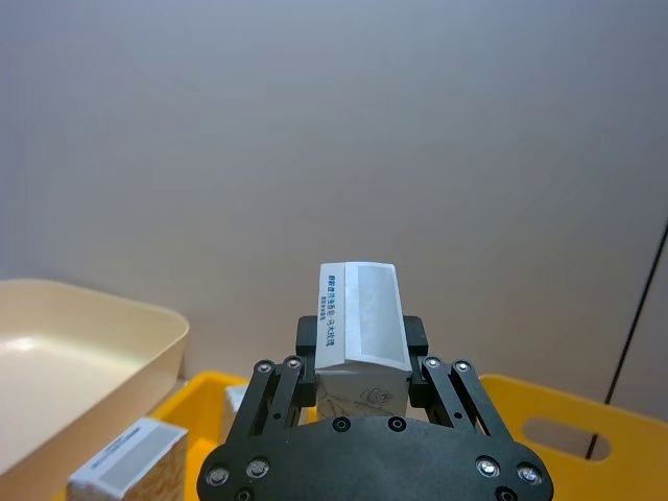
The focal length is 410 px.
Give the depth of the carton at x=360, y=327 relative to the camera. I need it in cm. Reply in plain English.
Relative to the camera, the carton at x=360, y=327 sits at a depth of 15.6 centimetres.

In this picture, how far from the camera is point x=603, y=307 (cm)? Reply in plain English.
From the lens, point x=603, y=307 is about 39.7 centimetres away.

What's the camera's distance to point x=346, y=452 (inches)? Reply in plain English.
Point x=346, y=452 has a depth from the camera of 4.5 inches.

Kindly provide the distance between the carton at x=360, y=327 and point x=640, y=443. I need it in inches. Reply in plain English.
The straight-line distance between the carton at x=360, y=327 and point x=640, y=443 is 15.3 inches.

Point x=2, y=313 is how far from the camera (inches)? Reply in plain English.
Point x=2, y=313 sits 19.0 inches from the camera.

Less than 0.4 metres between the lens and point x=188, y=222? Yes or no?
No

